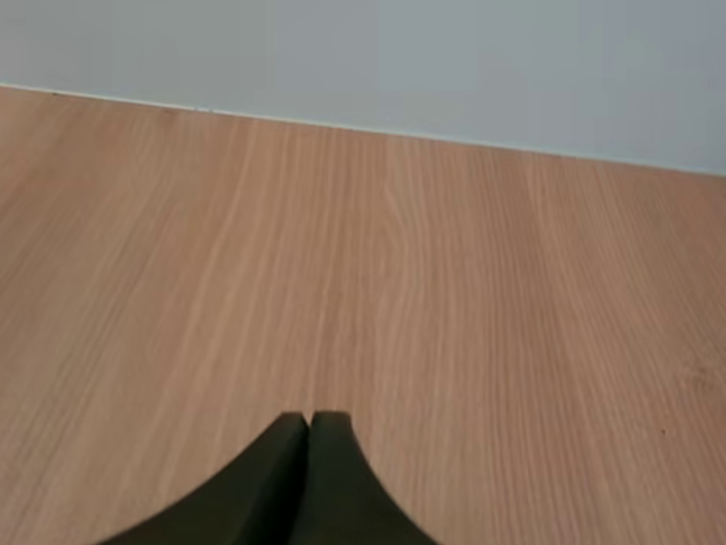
Q1. From where this photo was taken, how far away is the spot at (135, 211), in cm?
A1. About 29.7cm.

Q2. Compared to the wooden table at (534, 280), how much farther from the lens is the spot at (105, 52), in cm?
A2. About 5.4cm.

Q3. Please report the distance between the lens and the spot at (35, 338). Give it in cm.
A3. About 23.9cm.

Q4. What's the z-distance of the spot at (135, 2) from the camera, in cm?
A4. About 32.3cm.

Q5. Range to the spot at (88, 508), in cm?
A5. About 19.5cm.

Q6. How far from the wooden table at (534, 280) is the spot at (105, 52), in cm?
A6. About 26.8cm.

